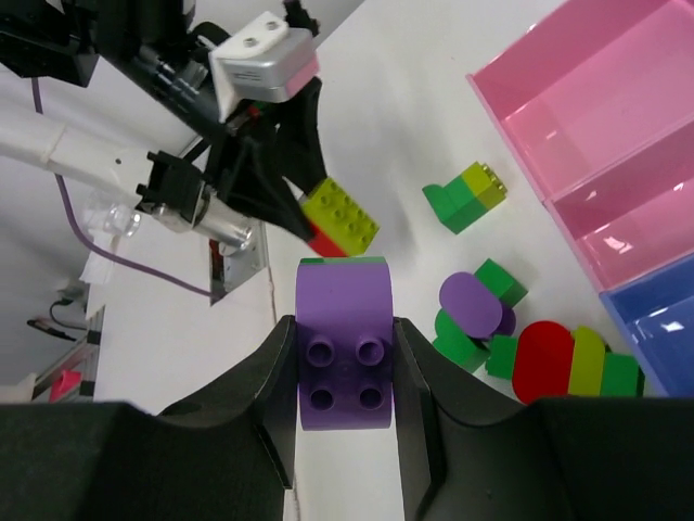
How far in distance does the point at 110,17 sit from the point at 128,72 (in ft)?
0.131

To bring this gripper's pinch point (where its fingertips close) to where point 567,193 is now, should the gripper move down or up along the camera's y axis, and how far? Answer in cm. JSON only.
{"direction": "up", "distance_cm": 7.0}

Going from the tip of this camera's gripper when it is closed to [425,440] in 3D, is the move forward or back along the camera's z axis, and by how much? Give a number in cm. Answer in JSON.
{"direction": "back", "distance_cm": 7.0}

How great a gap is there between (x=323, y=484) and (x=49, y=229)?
3.603 ft

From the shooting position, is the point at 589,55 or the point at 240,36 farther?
the point at 589,55

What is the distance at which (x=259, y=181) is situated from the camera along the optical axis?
0.320 meters

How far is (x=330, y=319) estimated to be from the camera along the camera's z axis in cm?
13.8

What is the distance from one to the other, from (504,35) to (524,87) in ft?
0.339

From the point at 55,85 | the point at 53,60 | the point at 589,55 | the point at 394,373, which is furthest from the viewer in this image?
the point at 55,85

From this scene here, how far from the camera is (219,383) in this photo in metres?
0.089

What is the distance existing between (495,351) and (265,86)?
243mm

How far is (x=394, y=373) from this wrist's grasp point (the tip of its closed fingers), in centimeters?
2.3

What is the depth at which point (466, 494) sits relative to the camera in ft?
0.197

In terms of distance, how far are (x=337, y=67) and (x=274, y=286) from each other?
1.122 feet

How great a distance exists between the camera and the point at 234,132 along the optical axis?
27.8cm

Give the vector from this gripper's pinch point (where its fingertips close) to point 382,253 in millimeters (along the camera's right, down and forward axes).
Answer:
(33, -35, 317)

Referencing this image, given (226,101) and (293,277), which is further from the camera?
(293,277)

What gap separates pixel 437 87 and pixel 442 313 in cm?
28.0

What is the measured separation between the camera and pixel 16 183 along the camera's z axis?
0.994 meters

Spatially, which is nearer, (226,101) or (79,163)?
(226,101)

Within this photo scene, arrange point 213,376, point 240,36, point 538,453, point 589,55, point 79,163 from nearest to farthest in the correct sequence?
1. point 538,453
2. point 240,36
3. point 589,55
4. point 79,163
5. point 213,376

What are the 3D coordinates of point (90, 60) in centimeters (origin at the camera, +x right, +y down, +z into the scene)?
(-18.5, -14.3, 29.4)

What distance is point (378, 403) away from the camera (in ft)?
0.464

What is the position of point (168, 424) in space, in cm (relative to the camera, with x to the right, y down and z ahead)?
(-1.8, 1.6, 4.2)

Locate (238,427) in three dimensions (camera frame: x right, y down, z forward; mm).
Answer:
(-17, 24, 63)

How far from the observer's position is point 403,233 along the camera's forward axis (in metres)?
0.455

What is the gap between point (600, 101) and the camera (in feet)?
1.181
